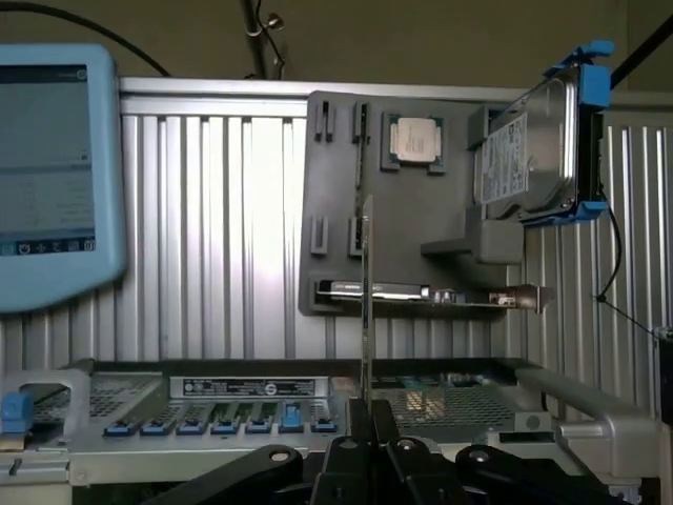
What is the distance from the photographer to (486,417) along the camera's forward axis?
283mm

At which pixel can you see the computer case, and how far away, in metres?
[457, 398], 0.327 metres

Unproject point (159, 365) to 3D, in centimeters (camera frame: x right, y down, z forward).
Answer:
(-16.3, 10.0, 38.0)

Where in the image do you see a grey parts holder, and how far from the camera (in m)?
(337,188), 0.401 m

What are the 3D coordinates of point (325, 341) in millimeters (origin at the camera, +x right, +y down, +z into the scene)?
(-10, 82, 403)

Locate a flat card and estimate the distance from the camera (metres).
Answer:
[421, 295], 0.329 metres

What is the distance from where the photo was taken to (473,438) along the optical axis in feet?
0.812

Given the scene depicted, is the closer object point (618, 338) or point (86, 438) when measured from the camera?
point (86, 438)

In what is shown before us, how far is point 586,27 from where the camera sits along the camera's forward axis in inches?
53.23

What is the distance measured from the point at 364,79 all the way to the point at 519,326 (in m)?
1.049

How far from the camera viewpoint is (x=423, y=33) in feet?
4.242

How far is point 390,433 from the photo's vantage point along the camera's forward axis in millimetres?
119

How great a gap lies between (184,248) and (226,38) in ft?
3.573

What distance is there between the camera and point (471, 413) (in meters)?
0.290

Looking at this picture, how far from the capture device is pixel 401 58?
50.45 inches

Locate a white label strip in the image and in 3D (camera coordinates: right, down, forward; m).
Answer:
[243,387], at (-0.084, 0.119, 0.378)

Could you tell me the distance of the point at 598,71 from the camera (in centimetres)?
26.5

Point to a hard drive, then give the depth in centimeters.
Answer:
(526, 159), 31.7 centimeters

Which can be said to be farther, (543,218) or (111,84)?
(111,84)

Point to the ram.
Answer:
(365, 305)

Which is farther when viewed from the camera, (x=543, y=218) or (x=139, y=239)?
(x=139, y=239)

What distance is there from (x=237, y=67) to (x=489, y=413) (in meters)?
1.237

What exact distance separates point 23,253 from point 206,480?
35.4cm
